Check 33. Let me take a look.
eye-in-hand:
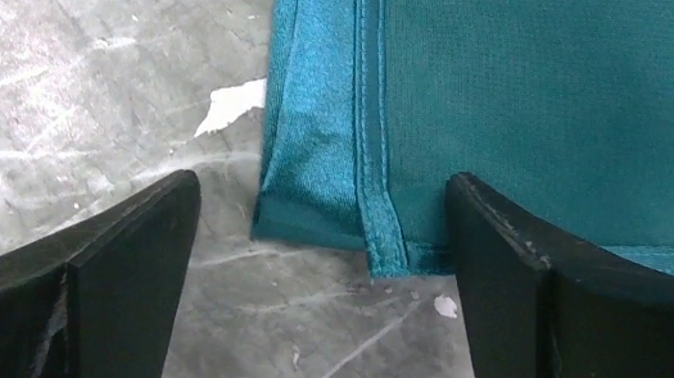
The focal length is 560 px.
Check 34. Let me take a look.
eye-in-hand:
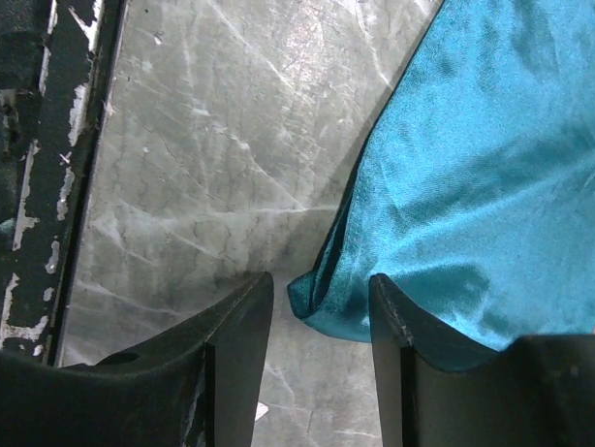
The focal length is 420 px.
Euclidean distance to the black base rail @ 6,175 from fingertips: 0.095 m.
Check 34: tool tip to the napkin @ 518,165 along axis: 0.073 m.
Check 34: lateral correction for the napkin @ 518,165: Right 0.094 m.
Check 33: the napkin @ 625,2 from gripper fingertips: 0.103 m.
